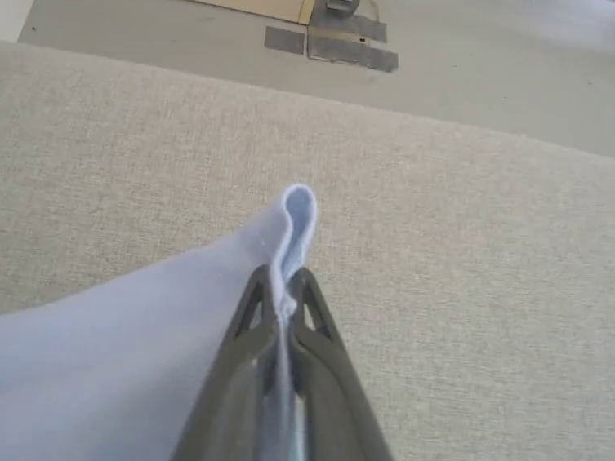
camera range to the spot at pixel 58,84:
225 mm
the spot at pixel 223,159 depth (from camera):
231 mm
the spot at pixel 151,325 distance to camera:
155 mm
